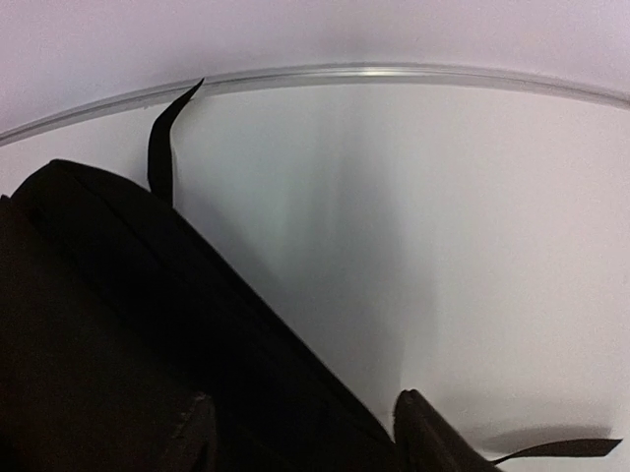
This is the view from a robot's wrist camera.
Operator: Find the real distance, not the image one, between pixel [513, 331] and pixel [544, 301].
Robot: 38 millimeters
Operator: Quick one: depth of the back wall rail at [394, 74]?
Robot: 326 millimeters
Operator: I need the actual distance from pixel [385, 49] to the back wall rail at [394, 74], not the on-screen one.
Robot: 30 millimeters
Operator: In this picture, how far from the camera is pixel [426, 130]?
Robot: 288 millimeters
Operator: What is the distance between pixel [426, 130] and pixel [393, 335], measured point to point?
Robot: 184 millimeters
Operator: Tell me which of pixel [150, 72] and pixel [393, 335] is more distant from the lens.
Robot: pixel [150, 72]
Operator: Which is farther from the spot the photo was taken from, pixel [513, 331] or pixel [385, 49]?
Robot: pixel [385, 49]
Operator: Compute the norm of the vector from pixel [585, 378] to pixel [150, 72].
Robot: 553 millimeters
